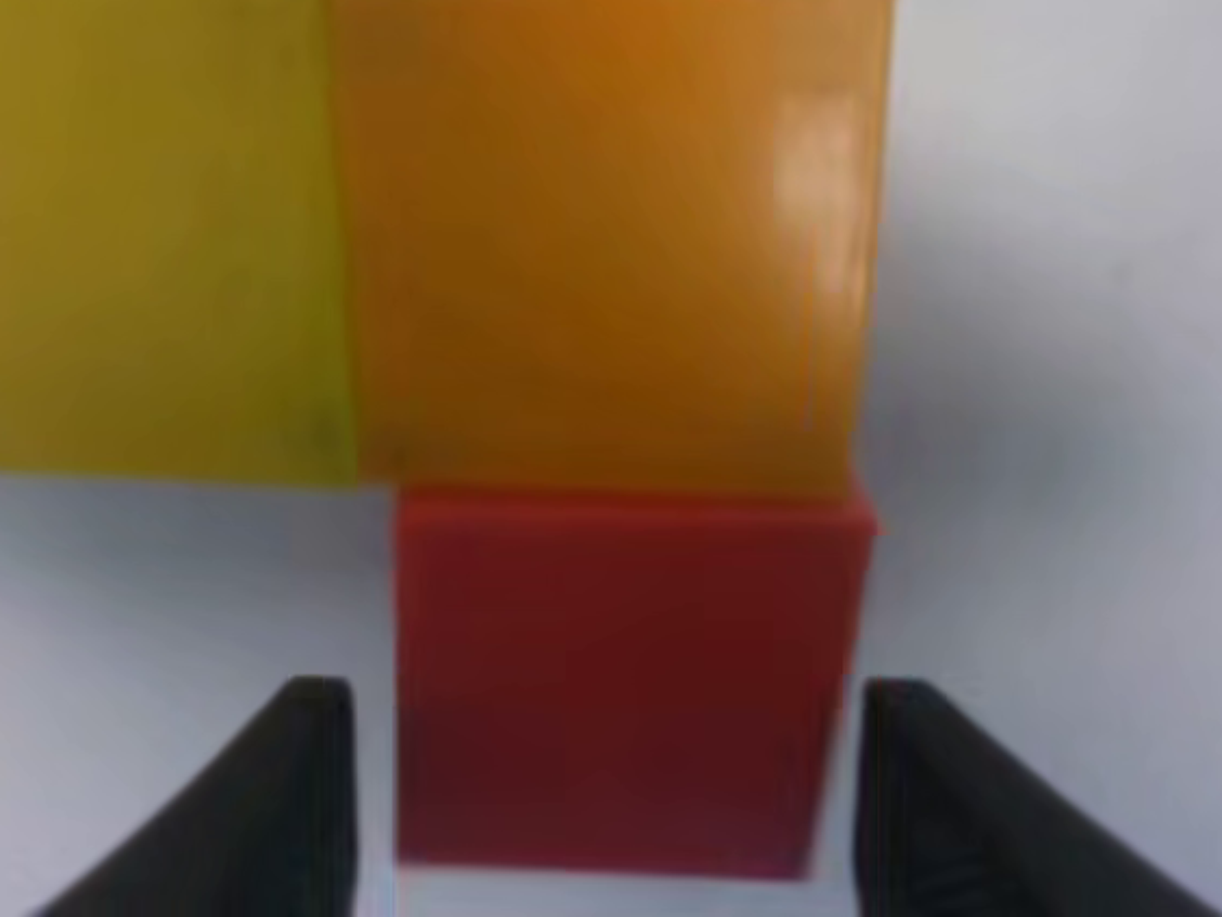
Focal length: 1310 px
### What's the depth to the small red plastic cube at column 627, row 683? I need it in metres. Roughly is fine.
Roughly 0.12 metres

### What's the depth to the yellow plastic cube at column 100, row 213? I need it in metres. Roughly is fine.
Roughly 0.11 metres

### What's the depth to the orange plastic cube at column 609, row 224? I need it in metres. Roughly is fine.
Roughly 0.11 metres

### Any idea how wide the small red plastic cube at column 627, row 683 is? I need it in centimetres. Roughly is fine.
Roughly 4 centimetres

